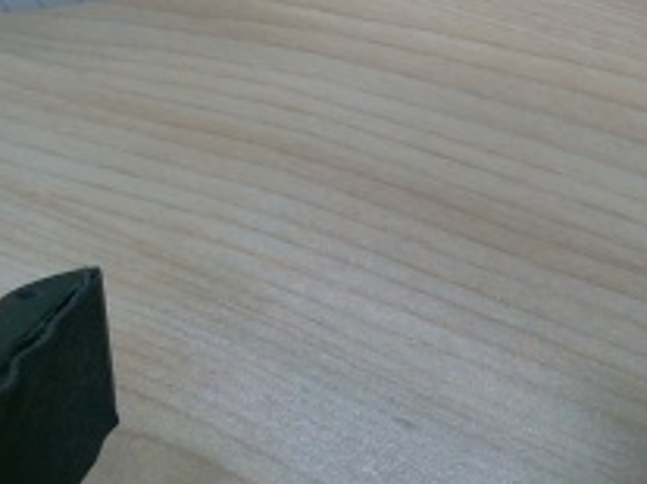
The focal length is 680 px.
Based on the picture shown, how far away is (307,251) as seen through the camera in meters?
0.135

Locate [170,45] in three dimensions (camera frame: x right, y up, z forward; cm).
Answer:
(-3.8, 4.9, 17.1)

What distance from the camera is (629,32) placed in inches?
6.18

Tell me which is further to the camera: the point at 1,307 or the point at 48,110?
the point at 48,110

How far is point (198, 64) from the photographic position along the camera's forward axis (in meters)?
0.167

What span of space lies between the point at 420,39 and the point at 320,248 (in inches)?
2.44

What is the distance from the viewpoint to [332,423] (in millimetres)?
117

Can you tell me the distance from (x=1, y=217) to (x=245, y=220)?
5.4 centimetres

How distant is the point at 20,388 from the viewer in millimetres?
69

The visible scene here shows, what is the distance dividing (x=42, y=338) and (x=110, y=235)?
7.1cm

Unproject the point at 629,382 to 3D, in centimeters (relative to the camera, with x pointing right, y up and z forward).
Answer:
(5.3, -2.4, 11.4)

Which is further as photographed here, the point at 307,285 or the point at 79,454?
the point at 307,285

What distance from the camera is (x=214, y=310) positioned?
13.1cm

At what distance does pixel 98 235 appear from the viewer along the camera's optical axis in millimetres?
143

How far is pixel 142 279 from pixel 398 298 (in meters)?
0.051

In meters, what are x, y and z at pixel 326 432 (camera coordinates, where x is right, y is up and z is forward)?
(0.001, -0.033, 0.116)

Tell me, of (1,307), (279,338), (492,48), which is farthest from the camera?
(492,48)

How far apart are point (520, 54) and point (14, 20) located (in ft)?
0.431

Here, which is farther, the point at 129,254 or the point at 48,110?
the point at 48,110

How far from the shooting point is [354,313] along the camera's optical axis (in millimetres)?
127

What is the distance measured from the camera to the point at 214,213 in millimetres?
143

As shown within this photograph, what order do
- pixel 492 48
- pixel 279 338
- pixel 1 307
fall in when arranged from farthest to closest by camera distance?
pixel 492 48, pixel 279 338, pixel 1 307

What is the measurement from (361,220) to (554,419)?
53 mm
